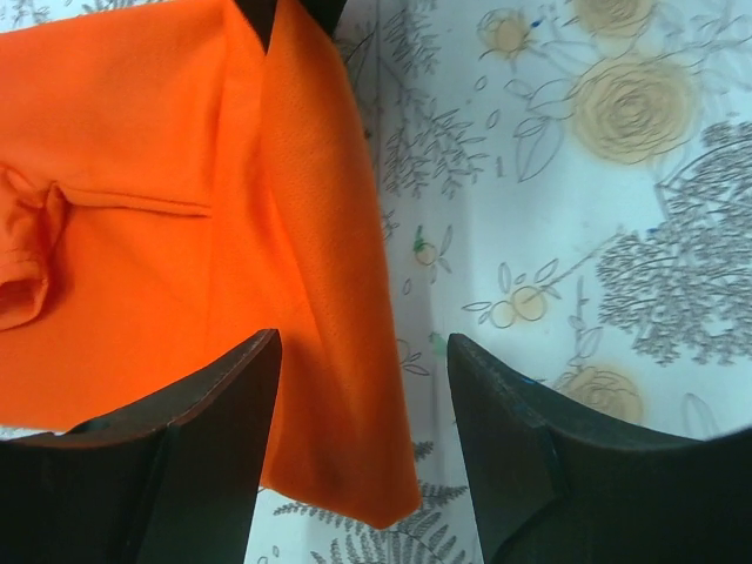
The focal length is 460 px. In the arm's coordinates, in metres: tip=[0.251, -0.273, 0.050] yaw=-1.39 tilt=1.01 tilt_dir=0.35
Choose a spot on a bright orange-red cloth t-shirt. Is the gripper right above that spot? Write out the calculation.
Bright orange-red cloth t-shirt: at (189, 206)
Going straight down, the gripper lands at: (362, 341)
Error right in the image ≈ -0.084 m
Error up in the image ≈ 0.057 m
Image right, in the arm's axes = (cos(yaw), sin(yaw)) = (cos(-1.39), sin(-1.39)) = (0.180, -0.984)
Image up, in the arm's axes = (-sin(yaw), cos(yaw)) = (0.984, 0.180)
Move = error right × image right + error up × image up = -0.084 × (0.180, -0.984) + 0.057 × (0.984, 0.180) = (0.041, 0.093) m
Goal = tip + move = (0.251, -0.273) + (0.041, 0.093) = (0.292, -0.180) m
Length of the move = √(0.041² + 0.093²) = 0.102 m
Lined up (within 0.02 m)? 0.102 ≥ 0.02, so no
